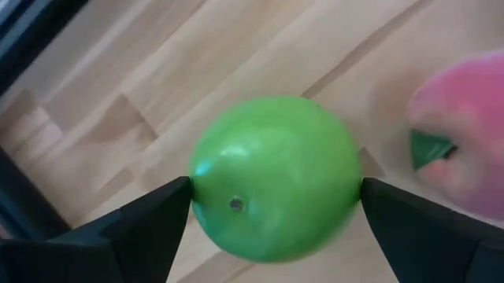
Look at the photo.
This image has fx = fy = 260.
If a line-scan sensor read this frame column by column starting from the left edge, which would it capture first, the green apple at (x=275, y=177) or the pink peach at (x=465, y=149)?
the green apple
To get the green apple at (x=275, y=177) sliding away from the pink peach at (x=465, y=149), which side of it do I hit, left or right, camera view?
right
